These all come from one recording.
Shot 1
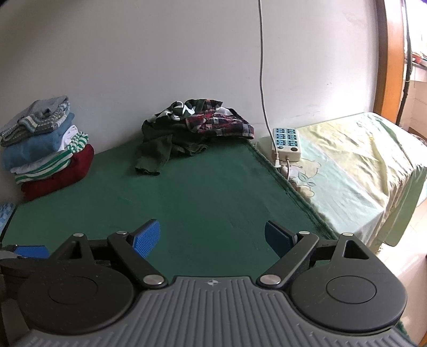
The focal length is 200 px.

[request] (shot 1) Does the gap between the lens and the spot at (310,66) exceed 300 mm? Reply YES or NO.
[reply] YES
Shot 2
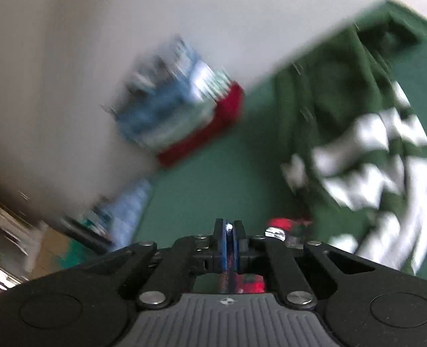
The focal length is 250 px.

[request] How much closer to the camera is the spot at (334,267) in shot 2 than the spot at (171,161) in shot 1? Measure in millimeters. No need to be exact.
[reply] 374 mm
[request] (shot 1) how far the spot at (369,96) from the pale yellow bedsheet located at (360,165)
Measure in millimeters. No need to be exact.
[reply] 572 mm
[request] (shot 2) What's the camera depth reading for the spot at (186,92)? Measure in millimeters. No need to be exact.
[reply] 485 mm
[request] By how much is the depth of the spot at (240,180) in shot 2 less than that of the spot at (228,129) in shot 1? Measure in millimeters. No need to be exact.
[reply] 67 mm
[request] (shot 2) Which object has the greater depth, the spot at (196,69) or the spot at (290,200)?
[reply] the spot at (196,69)
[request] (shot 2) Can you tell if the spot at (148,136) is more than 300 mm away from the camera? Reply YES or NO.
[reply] YES
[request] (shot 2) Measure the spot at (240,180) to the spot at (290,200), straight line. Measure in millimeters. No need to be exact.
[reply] 110 mm
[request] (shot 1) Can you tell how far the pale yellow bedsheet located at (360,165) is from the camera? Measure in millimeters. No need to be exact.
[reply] 491 mm
